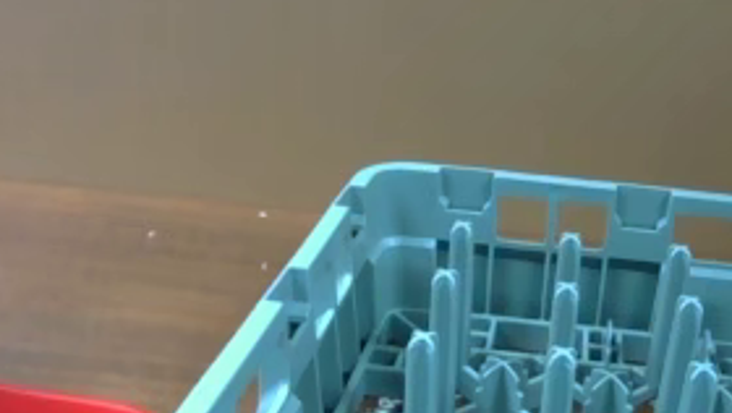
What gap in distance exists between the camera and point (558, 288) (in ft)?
1.42

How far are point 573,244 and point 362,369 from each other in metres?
0.13

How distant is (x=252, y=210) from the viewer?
660 millimetres

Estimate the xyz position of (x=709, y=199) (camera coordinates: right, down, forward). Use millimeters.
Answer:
(180, -4, 424)

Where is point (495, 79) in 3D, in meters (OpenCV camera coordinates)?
(0.090, -0.087, 0.588)

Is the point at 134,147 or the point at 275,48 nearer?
the point at 275,48

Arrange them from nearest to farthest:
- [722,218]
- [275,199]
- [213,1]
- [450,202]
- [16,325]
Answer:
[722,218] → [450,202] → [16,325] → [213,1] → [275,199]

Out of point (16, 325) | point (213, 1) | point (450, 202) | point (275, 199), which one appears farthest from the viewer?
point (275, 199)

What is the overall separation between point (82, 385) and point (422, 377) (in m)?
0.21

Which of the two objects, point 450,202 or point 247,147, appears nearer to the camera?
point 450,202

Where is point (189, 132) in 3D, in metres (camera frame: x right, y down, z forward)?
(-0.124, -0.053, 0.664)

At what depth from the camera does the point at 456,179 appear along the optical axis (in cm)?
46.0

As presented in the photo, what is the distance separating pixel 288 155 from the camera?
0.65 metres

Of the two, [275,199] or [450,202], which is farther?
[275,199]

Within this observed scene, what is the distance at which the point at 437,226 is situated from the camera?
469mm

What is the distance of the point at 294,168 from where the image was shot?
0.65m

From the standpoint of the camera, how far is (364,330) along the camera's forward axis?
1.486ft

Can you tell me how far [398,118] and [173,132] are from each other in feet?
0.55

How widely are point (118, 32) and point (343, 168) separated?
0.589 feet

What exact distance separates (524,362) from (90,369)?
0.23m

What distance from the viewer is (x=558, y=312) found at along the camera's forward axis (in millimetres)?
412

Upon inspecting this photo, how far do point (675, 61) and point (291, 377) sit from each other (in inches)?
14.07

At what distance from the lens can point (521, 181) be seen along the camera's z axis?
1.470 ft
